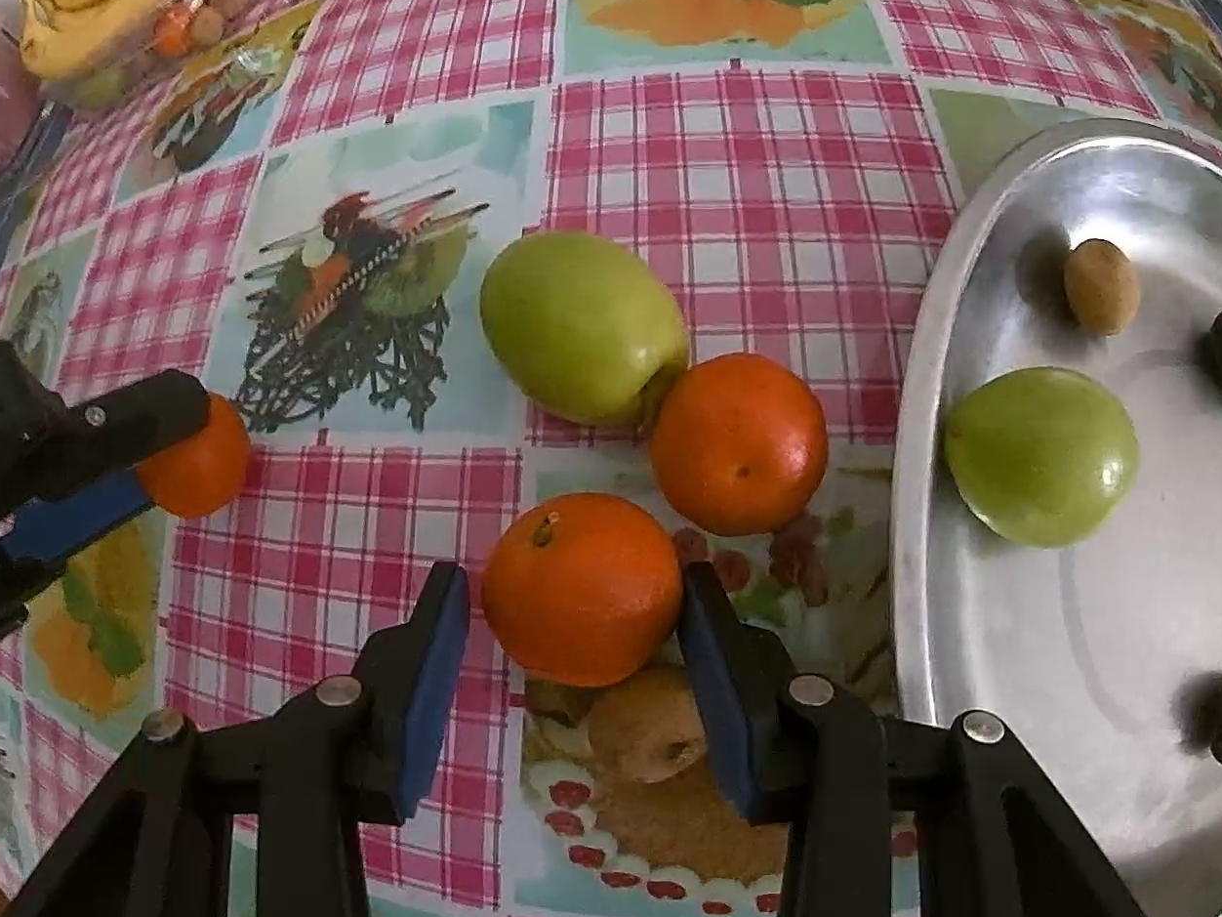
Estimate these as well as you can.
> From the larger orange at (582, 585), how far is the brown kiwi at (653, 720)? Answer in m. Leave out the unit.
0.034
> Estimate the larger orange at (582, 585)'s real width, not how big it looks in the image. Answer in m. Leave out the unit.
0.037
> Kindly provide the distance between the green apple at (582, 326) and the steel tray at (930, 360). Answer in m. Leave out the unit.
0.070
